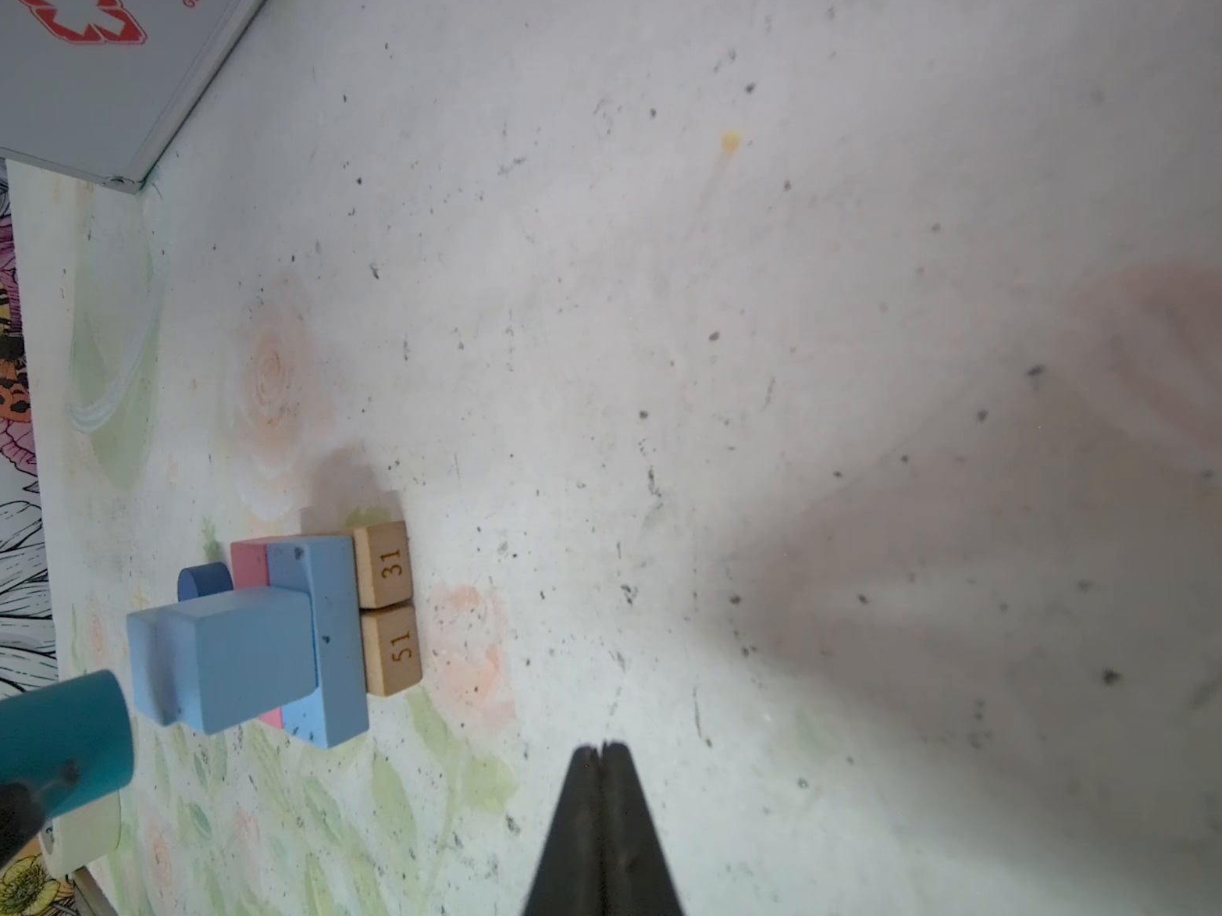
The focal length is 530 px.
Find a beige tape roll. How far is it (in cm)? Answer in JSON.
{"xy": [80, 835], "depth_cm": 41.2}
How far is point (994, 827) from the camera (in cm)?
8.9
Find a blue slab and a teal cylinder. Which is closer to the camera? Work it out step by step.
Blue slab: pixel (310, 562), depth ≈ 16.0 cm
Teal cylinder: pixel (49, 738), depth ≈ 12.4 cm
Comparison: 12.4 < 16.0
Answer: teal cylinder
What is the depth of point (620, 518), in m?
0.13
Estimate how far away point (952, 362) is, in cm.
8.8
